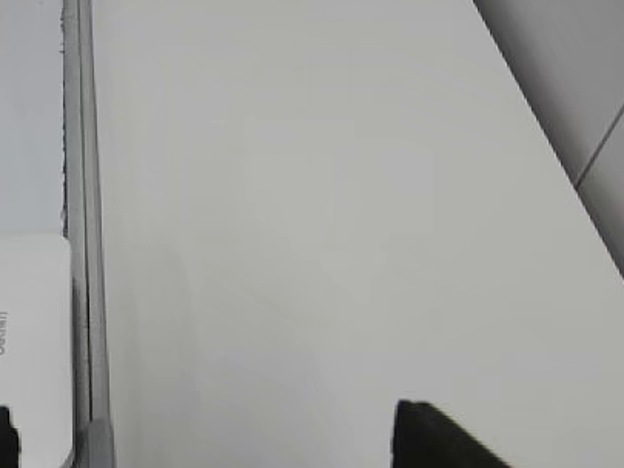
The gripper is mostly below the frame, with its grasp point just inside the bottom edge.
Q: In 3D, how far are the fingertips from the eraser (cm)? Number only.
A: 22.7
